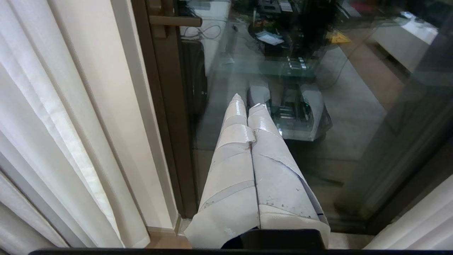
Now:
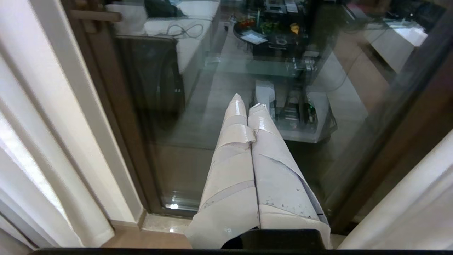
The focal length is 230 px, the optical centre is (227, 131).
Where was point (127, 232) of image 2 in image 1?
[163, 238]
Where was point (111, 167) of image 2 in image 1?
[158, 173]
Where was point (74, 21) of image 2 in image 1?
[142, 26]
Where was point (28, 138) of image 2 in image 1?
[90, 146]
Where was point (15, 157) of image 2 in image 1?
[79, 166]
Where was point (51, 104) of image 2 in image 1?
[111, 111]
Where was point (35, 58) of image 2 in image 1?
[106, 64]
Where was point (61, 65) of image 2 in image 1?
[130, 71]
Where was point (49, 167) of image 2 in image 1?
[104, 175]
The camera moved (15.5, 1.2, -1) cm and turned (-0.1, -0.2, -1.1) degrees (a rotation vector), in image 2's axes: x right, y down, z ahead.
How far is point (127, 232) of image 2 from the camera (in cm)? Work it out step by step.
Same point in image 1: (163, 238)
Lens distortion: small
With the camera's turn undone = (163, 238) rotated by (0.1, 0.2, 1.1) degrees = (162, 236)
Disparity in x = 162 - 127 = 35 px
Pixels from centre = 162 - 227 = -65 px
Depth = (focal length * move right - pixels from centre * move ahead) / disparity = (230 * 15.5 - (-65) * (-1)) / 35 = (3565 - 65) / 35 = 3500 / 35 = 100.0 cm
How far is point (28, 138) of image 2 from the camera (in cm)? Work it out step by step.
Same point in image 1: (90, 146)
Lens distortion: too large to triangulate
Depth by eye ≈ 52.3 cm
